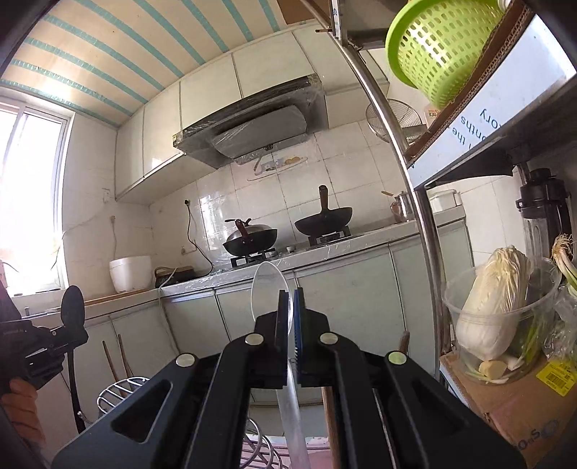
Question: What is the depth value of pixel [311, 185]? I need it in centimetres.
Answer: 145.8

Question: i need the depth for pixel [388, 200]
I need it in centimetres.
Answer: 132.6

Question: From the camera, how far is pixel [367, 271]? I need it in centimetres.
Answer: 82.8

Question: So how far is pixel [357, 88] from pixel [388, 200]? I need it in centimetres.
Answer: 72.5

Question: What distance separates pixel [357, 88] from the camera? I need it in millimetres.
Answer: 997

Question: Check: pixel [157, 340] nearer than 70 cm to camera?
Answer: No

